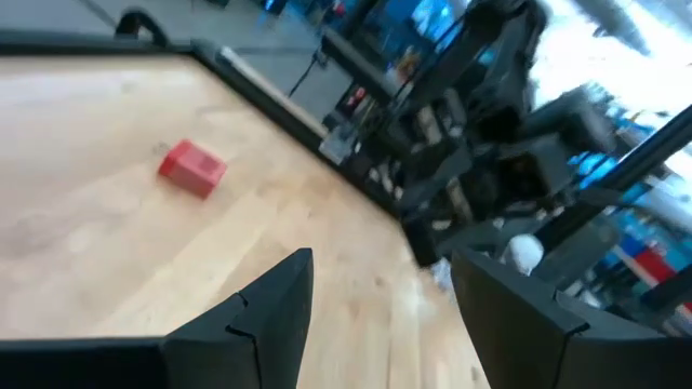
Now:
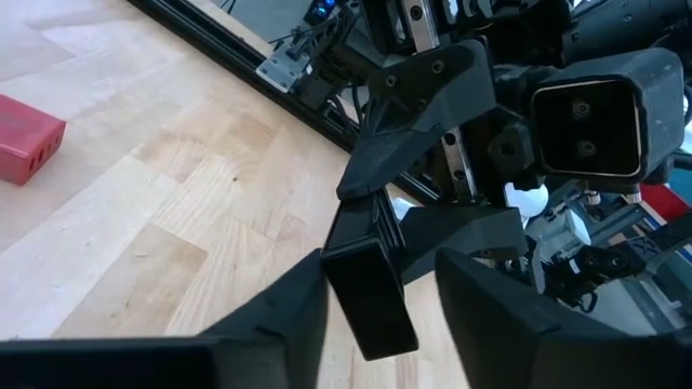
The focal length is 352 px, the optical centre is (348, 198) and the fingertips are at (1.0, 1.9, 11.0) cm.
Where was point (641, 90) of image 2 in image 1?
[537, 157]
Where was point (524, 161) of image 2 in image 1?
[493, 194]
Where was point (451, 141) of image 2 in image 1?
[454, 185]
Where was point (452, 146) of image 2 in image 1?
[455, 188]
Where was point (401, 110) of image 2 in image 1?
[424, 172]
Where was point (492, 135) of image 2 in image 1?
[474, 184]
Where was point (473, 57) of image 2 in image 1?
[458, 146]
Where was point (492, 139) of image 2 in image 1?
[474, 186]
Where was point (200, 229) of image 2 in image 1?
[292, 242]
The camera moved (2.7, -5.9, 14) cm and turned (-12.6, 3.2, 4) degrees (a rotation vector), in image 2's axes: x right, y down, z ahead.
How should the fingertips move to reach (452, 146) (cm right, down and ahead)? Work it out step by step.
In image 1: (455, 188)
Lens distortion: small
Corrected for the turn = (455, 188) rotated by (12.6, -3.2, -4) degrees = (433, 103)
Disparity in y = 103 - 146 = -43 px
Pixels from centre = 103 - 198 = -95 px
Depth = (focal length · move down - pixels from centre · move ahead) / disparity = (352 · (-5.9) - (-95) · 14) / (-43) = (-2076.8 - (-1330)) / (-43) = -746.8 / (-43) = 17.4 cm
Right of the camera = (x - centre x) · depth / focal length = (452 - 348) · 17.4 / 352 = 5.1 cm
Down from the camera = (y - centre y) · depth / focal length = (146 - 198) · 17.4 / 352 = -2.6 cm
From the fingertips = (right, down, depth) - fingertips = (5.1, -2.6, 17.4) - (1.0, 1.9, 11.0) = (4.1, -4.5, 6.4) cm
Between the fingers? no
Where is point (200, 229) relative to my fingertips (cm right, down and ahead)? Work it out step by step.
In image 1: (292, 242)
Lens distortion: small
Corrected for the turn = (292, 242) rotated by (12.6, -3.2, -4) degrees = (272, 169)
Disparity in x = 272 - 200 = 72 px
Pixels from centre = 272 - 348 = -76 px
Depth = (focal length · move right - pixels from centre · move ahead) / disparity = (352 · 2.7 - (-76) · 14) / 72 = (950.4 - (-1064)) / 72 = 2014.4 / 72 = 28.0 cm
Right of the camera = (x - centre x) · depth / focal length = (200 - 348) · 28.0 / 352 = -11.8 cm
Down from the camera = (y - centre y) · depth / focal length = (229 - 198) · 28.0 / 352 = 2.5 cm
From the fingertips = (right, down, depth) - fingertips = (-11.8, 2.5, 28.0) - (1.0, 1.9, 11.0) = (-12.8, 0.6, 17.0) cm
Between the fingers? no
